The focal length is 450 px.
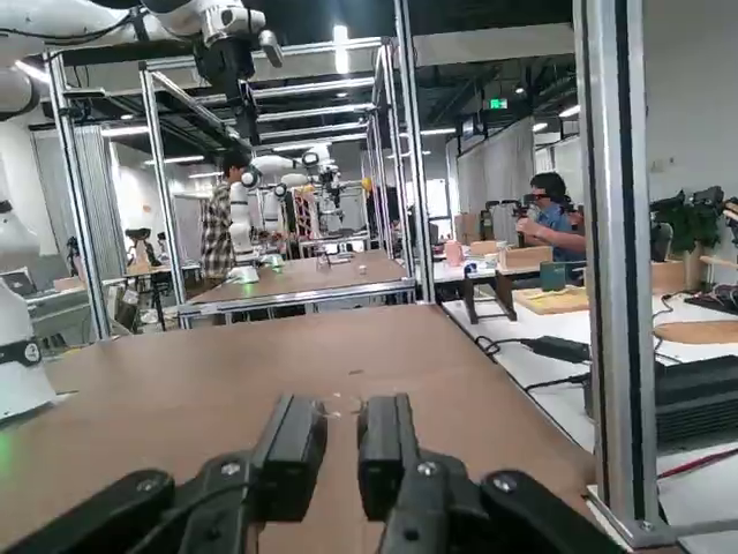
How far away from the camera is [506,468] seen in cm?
53.3

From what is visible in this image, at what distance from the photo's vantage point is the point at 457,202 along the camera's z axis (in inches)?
263.08

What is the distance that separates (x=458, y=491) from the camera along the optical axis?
0.099m

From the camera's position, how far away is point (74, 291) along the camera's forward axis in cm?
411.7

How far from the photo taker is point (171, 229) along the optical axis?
2371 millimetres

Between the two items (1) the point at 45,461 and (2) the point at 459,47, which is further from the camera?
(2) the point at 459,47

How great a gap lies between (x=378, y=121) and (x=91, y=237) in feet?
6.471

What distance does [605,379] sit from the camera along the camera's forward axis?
41.3 centimetres

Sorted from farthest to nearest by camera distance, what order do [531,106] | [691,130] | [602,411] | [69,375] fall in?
1. [531,106]
2. [691,130]
3. [69,375]
4. [602,411]

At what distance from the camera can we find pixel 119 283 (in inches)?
185.05

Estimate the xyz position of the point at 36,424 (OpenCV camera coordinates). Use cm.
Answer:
(-65.2, 27.6, 85.7)

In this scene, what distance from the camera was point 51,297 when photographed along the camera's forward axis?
3.938 meters

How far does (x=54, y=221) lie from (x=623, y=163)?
18.770ft

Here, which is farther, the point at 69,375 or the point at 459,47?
the point at 459,47

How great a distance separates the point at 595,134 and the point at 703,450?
16.52 inches

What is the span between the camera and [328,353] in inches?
43.66

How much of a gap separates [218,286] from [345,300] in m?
1.073

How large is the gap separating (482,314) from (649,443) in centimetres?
95.7

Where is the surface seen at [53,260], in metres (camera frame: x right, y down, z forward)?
(-3.331, -0.224, 4.615)

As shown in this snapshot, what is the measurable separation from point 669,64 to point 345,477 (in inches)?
211.66

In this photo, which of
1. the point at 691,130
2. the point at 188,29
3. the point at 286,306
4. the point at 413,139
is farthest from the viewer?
the point at 691,130

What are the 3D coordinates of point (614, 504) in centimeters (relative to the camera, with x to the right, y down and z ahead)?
(23.3, 21.6, 42.7)

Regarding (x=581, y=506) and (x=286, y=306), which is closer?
(x=581, y=506)
